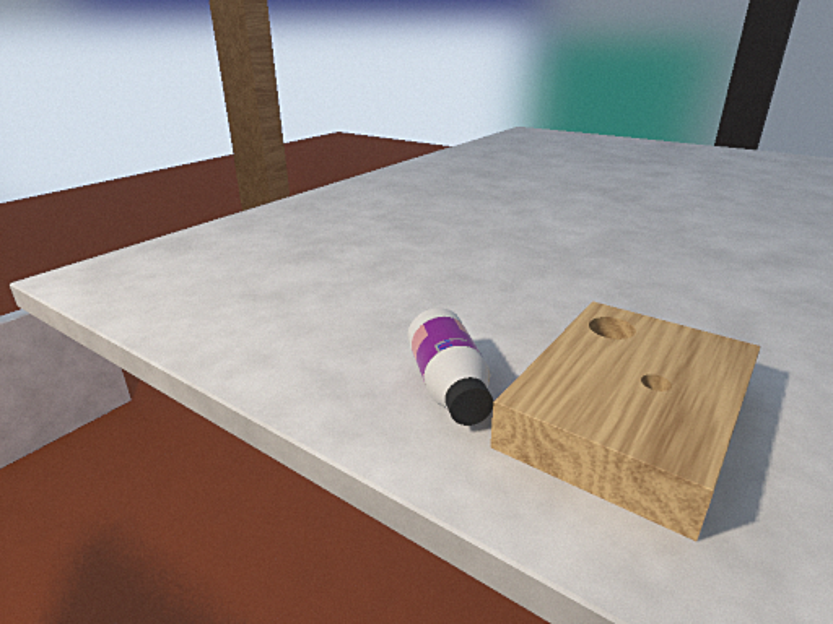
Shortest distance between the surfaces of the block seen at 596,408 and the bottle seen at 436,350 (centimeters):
0.7
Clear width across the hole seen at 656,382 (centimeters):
1.9
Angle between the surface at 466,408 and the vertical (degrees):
0
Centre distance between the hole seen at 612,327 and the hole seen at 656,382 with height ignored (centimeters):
7.3
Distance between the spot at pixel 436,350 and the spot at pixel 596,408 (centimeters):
11.3
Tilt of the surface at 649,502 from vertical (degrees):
0
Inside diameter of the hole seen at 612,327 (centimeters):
3.5
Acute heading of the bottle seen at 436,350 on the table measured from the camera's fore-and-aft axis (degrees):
12
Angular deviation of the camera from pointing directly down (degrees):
62
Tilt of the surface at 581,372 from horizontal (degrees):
0
